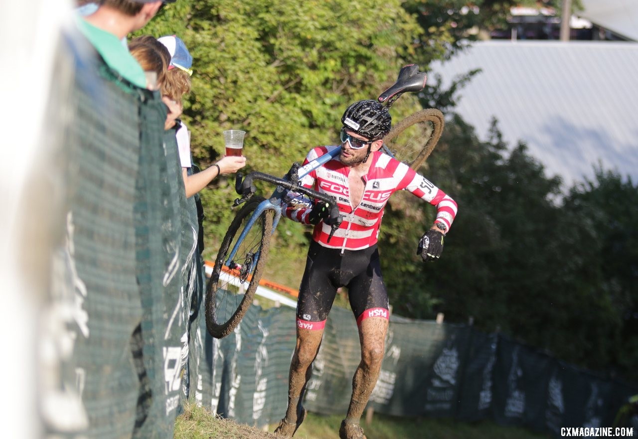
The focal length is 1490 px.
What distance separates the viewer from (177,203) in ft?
22.5

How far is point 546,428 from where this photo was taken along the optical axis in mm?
31625

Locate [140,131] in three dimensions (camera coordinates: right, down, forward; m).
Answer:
(-0.71, -0.35, 5.90)

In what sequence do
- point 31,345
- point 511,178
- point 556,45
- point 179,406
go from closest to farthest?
point 31,345, point 179,406, point 511,178, point 556,45

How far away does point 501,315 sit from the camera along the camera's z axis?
4334 cm

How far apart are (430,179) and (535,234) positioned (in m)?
13.2

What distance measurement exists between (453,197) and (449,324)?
8497mm

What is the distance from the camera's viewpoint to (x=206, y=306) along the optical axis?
12.1 meters

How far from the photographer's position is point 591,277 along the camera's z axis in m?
46.9

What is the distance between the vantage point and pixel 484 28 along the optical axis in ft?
188

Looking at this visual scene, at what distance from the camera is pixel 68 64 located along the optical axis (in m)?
4.44

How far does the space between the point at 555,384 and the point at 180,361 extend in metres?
26.0

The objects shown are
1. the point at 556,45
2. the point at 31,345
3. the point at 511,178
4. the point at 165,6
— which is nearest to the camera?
the point at 31,345

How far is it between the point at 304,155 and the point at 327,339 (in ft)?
9.57

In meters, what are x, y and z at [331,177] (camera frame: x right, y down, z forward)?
(0.10, -0.34, 12.09)

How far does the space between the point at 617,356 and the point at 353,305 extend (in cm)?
3850

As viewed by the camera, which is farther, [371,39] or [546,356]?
[546,356]

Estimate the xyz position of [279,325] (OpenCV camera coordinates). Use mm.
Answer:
(-512, 1382, 19484)

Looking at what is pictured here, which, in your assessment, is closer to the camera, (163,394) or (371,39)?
(163,394)

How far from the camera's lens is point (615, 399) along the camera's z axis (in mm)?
34344

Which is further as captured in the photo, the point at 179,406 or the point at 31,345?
the point at 179,406

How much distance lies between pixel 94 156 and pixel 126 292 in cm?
77

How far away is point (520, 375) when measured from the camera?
3117 centimetres
